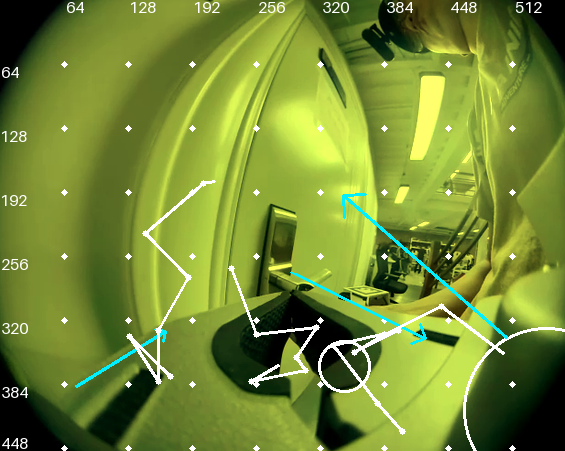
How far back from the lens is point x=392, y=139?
It's about 135.7 cm away.
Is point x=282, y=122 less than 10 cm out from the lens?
No
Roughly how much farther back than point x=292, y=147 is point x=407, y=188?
About 197.0 cm further away.
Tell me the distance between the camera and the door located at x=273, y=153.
It's roughly 21.3 cm from the lens.
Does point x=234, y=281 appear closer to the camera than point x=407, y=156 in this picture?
Yes
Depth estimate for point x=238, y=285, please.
I'd estimate 18.9 cm.
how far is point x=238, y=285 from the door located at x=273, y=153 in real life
Just about 21.3 cm.
